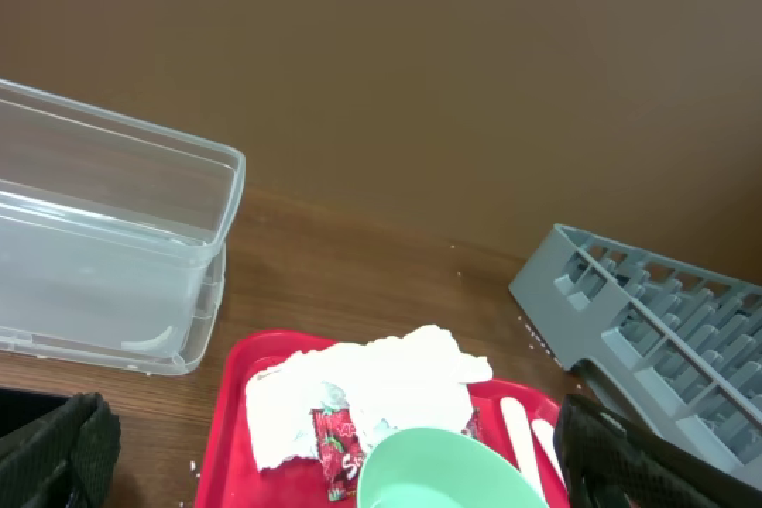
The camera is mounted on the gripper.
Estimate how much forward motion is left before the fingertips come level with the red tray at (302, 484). 11 cm
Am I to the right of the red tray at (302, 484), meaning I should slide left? Yep
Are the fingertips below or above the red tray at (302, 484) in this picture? Above
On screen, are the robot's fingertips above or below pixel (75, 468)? Above
